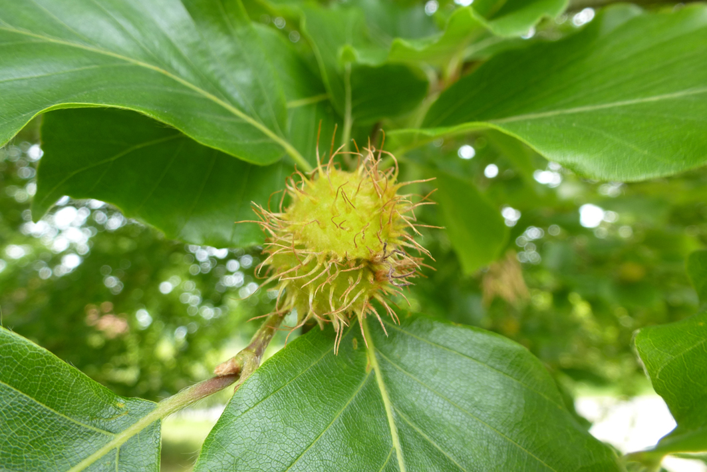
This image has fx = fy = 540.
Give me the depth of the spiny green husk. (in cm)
7.3 cm

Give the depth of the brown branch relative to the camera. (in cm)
7.3 cm

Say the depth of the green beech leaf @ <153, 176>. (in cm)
8.8 cm

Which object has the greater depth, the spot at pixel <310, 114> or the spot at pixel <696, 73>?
the spot at pixel <310, 114>

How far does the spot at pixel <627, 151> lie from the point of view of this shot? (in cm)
7.6 cm

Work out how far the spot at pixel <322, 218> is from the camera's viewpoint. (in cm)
7.5 cm

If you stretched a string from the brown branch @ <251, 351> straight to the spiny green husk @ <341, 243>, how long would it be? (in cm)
1.9 cm

